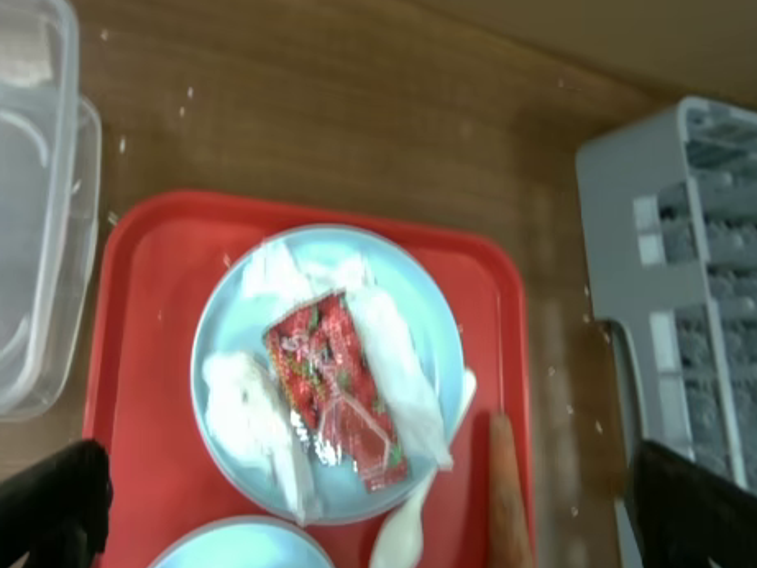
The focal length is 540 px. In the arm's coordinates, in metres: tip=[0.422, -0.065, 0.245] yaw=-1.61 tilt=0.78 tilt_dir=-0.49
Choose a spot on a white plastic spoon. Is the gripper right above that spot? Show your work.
White plastic spoon: at (398, 545)
Spot straight below the gripper: (208, 421)
Offset right in the picture ≈ 0.127 m
Offset up in the picture ≈ -0.080 m
Picture right, in the arm's axes = (cos(yaw), sin(yaw)) = (cos(-1.61), sin(-1.61)) = (-0.039, -0.999)
Picture up, in the arm's axes = (-sin(yaw), cos(yaw)) = (0.999, -0.039)
Move = offset right × picture right + offset up × picture up = 0.127 × (-0.039, -0.999) + (-0.080) × (0.999, -0.039) = (-0.085, -0.124) m
New position = tip + move = (0.422, -0.065) + (-0.085, -0.124) = (0.337, -0.189) m
Length of the move = √((-0.085)² + (-0.124)²) = 0.150 m
Lined up (within 0.02 m)? 0.150 ≥ 0.02, so no
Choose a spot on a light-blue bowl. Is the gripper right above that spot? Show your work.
Light-blue bowl: at (233, 320)
Spot straight below the gripper: (208, 421)
Offset right in the picture ≈ 0.012 m
Offset up in the picture ≈ 0.060 m
Picture right, in the arm's axes = (cos(yaw), sin(yaw)) = (cos(-1.61), sin(-1.61)) = (-0.039, -0.999)
Picture up, in the arm's axes = (-sin(yaw), cos(yaw)) = (0.999, -0.039)
Move = offset right × picture right + offset up × picture up = 0.012 × (-0.039, -0.999) + 0.060 × (0.999, -0.039) = (0.059, -0.014) m
New position = tip + move = (0.422, -0.065) + (0.059, -0.014) = (0.481, -0.079) m
Length of the move = √(0.059² + (-0.014)²) = 0.061 m
Lined up (within 0.02 m)? 0.061 ≥ 0.02, so no
